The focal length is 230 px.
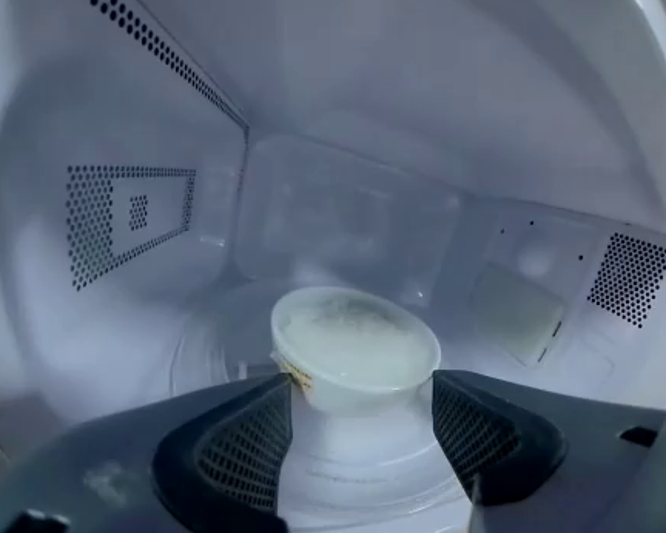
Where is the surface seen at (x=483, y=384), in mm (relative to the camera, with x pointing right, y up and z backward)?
(50, -41, -65)

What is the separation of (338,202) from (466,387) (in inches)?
9.04

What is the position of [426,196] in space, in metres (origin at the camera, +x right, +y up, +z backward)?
(0.116, 0.089, -0.269)

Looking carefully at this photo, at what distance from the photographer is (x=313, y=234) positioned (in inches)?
10.66

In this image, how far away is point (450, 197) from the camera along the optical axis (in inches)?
10.74

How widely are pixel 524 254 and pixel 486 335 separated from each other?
0.304 ft

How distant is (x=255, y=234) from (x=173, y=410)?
22.1 centimetres

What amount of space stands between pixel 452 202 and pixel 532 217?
0.368 ft

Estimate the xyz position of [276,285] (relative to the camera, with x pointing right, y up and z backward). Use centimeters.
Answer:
(-6.3, -2.2, -25.9)

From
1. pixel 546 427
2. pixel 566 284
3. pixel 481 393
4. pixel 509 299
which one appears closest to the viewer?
pixel 546 427

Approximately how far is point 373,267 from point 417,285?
0.236 feet

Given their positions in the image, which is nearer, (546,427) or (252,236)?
(546,427)

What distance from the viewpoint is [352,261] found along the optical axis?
0.29 m

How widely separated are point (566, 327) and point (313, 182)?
0.28 meters

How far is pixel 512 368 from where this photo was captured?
17.0 centimetres

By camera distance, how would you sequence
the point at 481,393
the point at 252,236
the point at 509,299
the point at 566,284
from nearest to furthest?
the point at 481,393 < the point at 566,284 < the point at 509,299 < the point at 252,236

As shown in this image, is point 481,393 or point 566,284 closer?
point 481,393

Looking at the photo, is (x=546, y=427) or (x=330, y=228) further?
(x=330, y=228)

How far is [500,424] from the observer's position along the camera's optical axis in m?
0.05

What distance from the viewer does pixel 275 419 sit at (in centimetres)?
8.0

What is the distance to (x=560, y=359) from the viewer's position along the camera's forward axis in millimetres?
128

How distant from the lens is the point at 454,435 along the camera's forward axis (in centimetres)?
6.9

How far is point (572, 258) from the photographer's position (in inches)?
5.25
